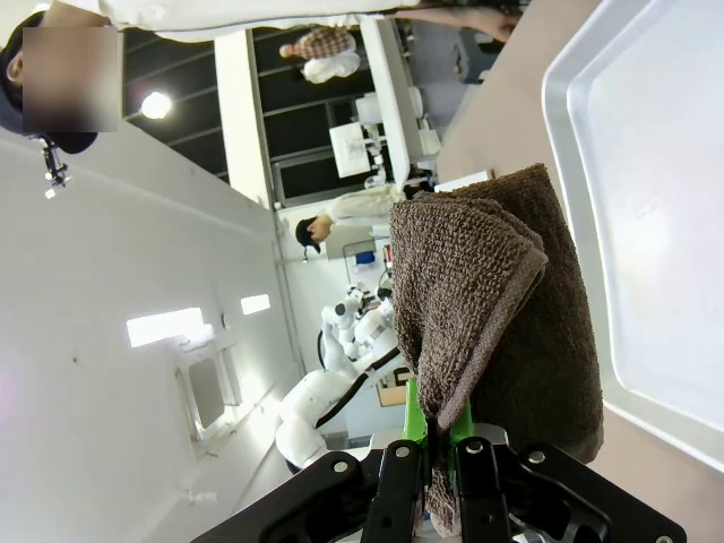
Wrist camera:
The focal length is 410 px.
nearer the camera, the folded cloth at (498, 317) or the point at (100, 488) ... The folded cloth at (498, 317).
the folded cloth at (498, 317) to the point at (300, 160) dist ... 603 cm.
camera range to the point at (300, 160) ... 580 cm.
the point at (307, 354) or the point at (258, 345) farther away ... The point at (307, 354).
